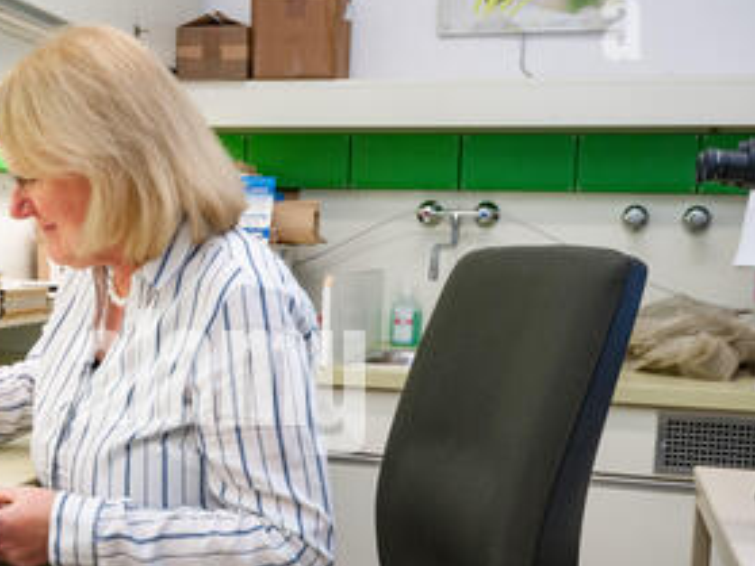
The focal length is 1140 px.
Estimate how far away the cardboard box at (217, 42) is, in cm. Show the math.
Edges: (175, 48), (251, 48)
True size ≈ 18.3 cm
Size in the image = 251 − 175 = 76 px
Distance from the camera = focal length × true size ÷ size in the image = 1140 × 18.3 ÷ 76 = 274.5 cm
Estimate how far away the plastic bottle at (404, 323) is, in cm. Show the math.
Edges: (407, 291), (405, 348)
True size ≈ 14.2 cm
Size in the image = √((407 − 405)² + (348 − 291)²) = 57 px
Distance from the camera = focal length × true size ÷ size in the image = 1140 × 14.2 ÷ 57 = 284.0 cm
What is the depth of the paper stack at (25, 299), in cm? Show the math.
Edges: (0, 301), (53, 298)
True size ≈ 10.7 cm
Size in the image = √((53 − 0)² + (301 − 298)²) = 53 px
Distance from the camera = focal length × true size ÷ size in the image = 1140 × 10.7 ÷ 53 = 230.2 cm
